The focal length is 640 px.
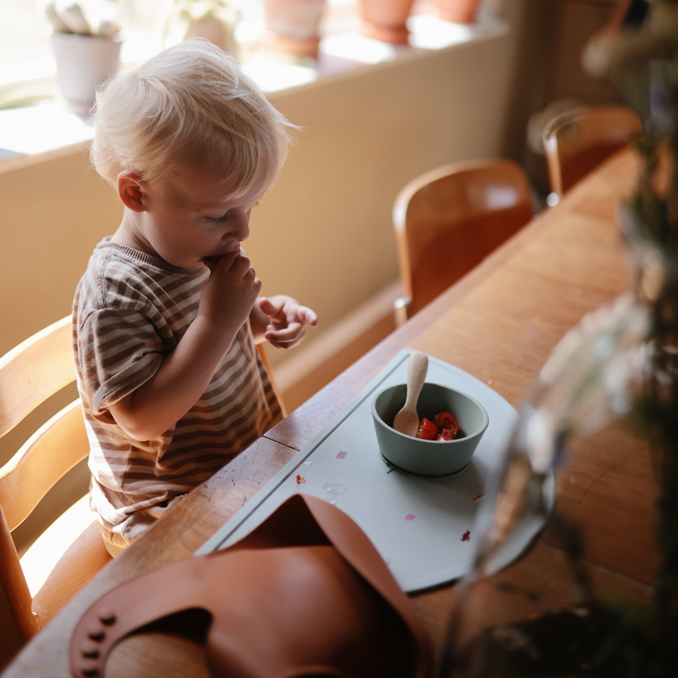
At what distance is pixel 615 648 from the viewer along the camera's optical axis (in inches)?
15.7

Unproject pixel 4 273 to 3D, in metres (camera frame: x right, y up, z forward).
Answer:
(-0.52, 0.10, 0.99)

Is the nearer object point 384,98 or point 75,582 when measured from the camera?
point 75,582

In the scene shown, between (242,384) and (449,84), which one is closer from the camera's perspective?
(242,384)

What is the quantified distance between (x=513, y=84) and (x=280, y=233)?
1.63m

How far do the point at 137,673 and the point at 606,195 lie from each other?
1.39 metres

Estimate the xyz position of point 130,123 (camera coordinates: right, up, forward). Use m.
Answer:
(-0.24, 0.24, 0.72)

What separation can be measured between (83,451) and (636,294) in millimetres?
832

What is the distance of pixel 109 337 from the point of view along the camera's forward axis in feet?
2.38

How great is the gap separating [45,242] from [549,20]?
259cm

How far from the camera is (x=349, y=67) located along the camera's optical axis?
66.3 inches

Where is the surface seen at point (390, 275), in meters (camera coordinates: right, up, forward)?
(0.19, 0.23, 2.32)

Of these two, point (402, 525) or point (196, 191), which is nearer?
point (402, 525)

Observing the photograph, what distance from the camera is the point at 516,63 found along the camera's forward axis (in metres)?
2.70

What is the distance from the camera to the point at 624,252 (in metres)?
0.38

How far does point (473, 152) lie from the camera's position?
102 inches

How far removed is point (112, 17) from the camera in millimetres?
1140

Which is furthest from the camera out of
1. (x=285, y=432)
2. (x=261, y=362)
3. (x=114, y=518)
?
(x=261, y=362)

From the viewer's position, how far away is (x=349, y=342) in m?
2.13

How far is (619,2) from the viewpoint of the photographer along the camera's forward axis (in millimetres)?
2588

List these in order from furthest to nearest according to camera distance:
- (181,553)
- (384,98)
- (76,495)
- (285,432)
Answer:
(384,98) > (76,495) > (285,432) > (181,553)

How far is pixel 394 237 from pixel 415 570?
5.95 ft

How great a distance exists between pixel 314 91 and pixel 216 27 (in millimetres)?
295
